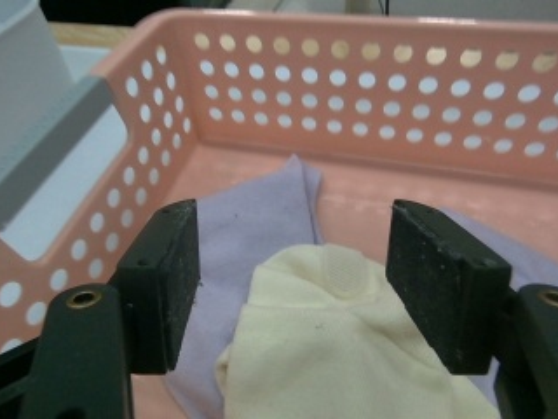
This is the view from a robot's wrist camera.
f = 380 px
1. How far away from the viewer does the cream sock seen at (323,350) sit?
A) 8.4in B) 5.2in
B
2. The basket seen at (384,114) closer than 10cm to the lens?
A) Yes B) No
B
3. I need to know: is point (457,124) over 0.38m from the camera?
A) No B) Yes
A
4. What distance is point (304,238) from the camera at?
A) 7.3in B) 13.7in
A
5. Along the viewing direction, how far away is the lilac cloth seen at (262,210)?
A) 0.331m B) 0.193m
B
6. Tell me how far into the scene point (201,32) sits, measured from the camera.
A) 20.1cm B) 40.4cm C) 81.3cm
A
